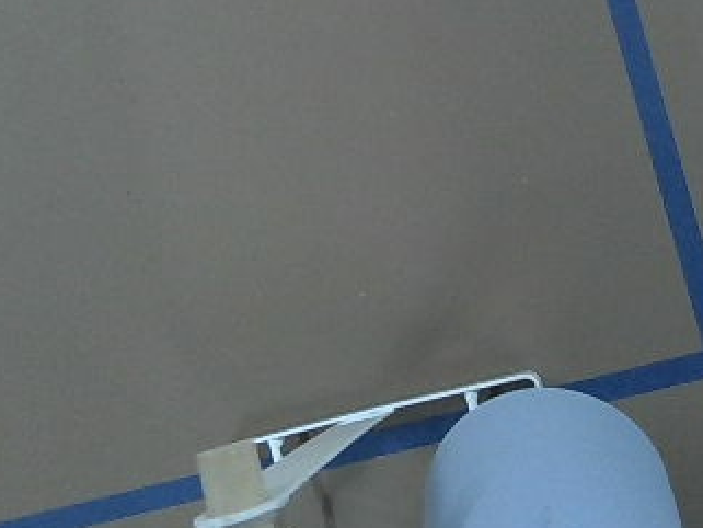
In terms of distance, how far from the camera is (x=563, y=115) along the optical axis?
1.334 ft

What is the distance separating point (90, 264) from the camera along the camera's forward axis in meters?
0.451

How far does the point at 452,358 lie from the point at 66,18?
0.227 m

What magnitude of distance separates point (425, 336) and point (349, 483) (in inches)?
2.67

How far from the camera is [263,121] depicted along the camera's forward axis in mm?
435

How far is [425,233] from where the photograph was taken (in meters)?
0.418

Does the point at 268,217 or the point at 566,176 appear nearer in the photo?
the point at 566,176

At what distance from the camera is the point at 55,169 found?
456 mm

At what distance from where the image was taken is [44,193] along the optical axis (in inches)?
17.96

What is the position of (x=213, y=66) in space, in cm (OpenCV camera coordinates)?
(-5.9, -8.5, 44.1)

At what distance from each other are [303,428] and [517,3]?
0.195 meters

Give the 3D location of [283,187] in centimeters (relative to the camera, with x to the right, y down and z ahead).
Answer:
(-2.9, -3.3, 43.2)

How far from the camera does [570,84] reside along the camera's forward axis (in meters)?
0.406

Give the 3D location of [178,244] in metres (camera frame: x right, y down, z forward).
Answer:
(-0.074, -0.009, 0.442)

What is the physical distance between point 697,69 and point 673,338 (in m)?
0.107

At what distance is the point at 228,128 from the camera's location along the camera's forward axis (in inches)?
17.26

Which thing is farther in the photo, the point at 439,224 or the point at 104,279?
the point at 104,279

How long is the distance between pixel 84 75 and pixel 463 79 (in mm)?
168

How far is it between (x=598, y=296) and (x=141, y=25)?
0.229m

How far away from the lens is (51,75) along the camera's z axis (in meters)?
0.457

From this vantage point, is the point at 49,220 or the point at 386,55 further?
the point at 49,220
